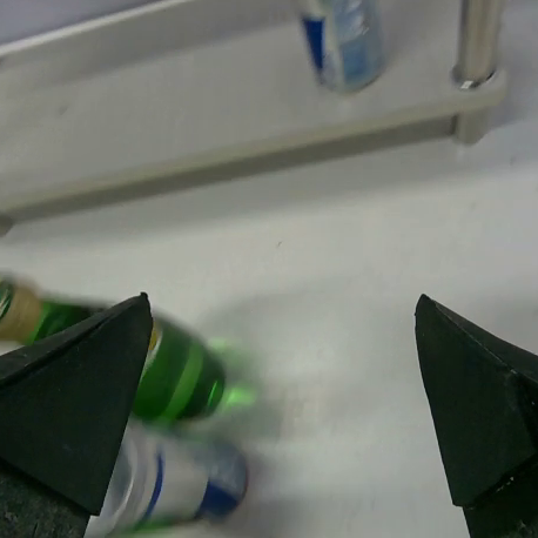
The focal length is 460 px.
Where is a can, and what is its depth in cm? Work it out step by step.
Position in the image: (336, 4)
Opposite edges: (305, 34), (379, 26)
Span in pixels = sqrt((379 - 305)^2 + (34 - 26)^2) = 74 px
Physical span: about 5.0 cm
Depth = focal length * physical span / span in pixels = 460 * 5.0 / 74 = 31.1 cm
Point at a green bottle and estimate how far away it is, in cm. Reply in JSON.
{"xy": [182, 385], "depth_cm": 28.6}
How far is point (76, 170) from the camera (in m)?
0.38
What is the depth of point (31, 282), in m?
0.43
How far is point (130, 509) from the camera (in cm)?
19.0
